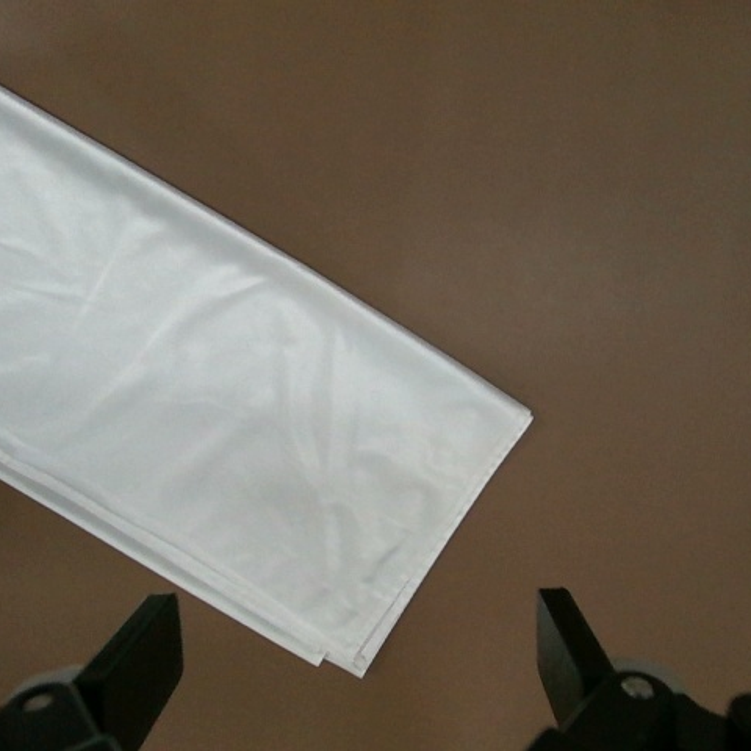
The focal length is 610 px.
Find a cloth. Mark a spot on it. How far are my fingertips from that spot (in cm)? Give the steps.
Where the fingertips would meet: at (361, 598), depth ~ 16.4 cm
Cloth: at (163, 393), depth ~ 62.8 cm
Ahead = object depth - fingertip depth = 62.8 - 16.4 = 46.4 cm
Right of the fingertips ~ -23.6 cm
Down from the fingertips ~ -4.4 cm
Total distance = sqrt(ahead**2 + right**2 + down**2) = sqrt(46.4**2 + (-23.6)**2 + (-4.4)**2) = 52.2 cm
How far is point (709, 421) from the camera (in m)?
0.618
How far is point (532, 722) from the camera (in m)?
0.646
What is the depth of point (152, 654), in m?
0.132
